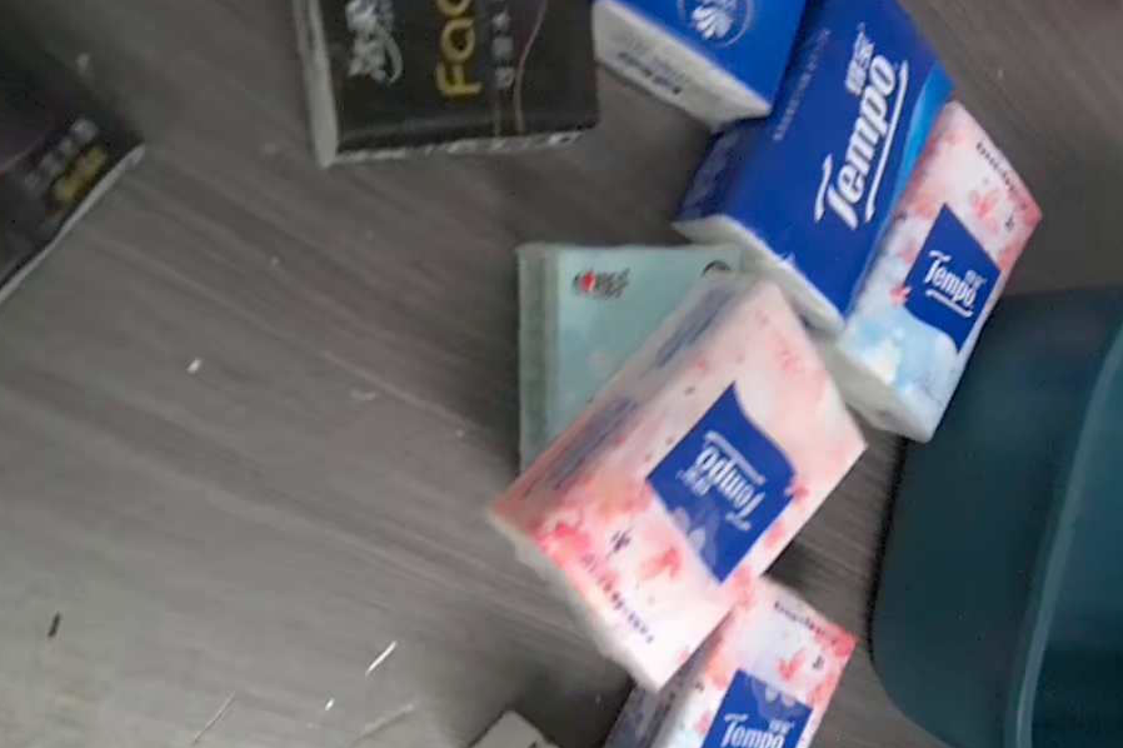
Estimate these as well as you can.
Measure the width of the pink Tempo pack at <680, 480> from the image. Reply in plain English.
51 millimeters
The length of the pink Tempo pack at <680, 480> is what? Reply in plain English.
72 millimeters.
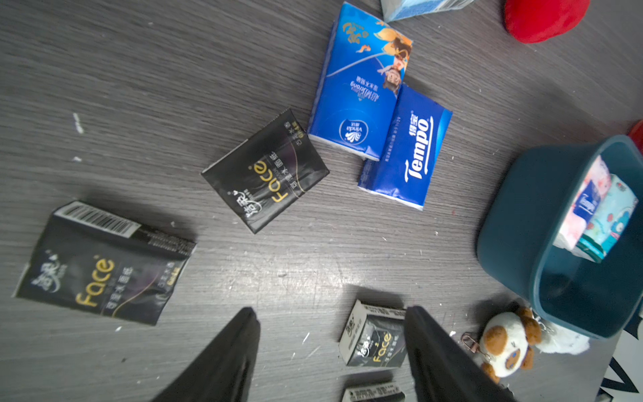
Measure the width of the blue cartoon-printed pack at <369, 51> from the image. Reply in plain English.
50 millimeters
